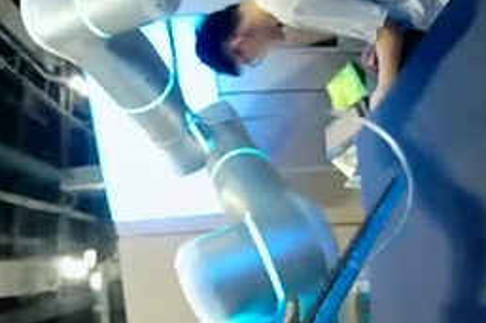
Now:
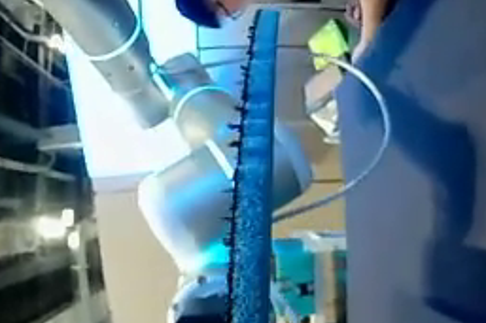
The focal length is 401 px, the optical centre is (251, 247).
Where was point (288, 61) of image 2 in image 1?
[307, 105]
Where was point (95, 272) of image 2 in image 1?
[117, 313]
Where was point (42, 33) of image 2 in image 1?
[63, 74]
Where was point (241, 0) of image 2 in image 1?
[259, 48]
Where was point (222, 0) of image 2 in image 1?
[240, 48]
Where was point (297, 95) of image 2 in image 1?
[318, 140]
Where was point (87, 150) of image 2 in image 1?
[110, 191]
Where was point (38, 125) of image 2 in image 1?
[60, 165]
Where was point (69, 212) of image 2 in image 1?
[91, 253]
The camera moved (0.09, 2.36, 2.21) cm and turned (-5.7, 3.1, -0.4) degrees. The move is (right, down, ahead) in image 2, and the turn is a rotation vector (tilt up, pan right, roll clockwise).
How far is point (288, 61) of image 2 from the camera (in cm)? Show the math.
Same point in image 1: (307, 105)
Lens distortion: too large to triangulate
Depth by eye ≈ 204.2 cm
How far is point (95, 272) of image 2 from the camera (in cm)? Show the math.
Same point in image 1: (117, 313)
Lens distortion: too large to triangulate
Depth by eye ≈ 615.7 cm
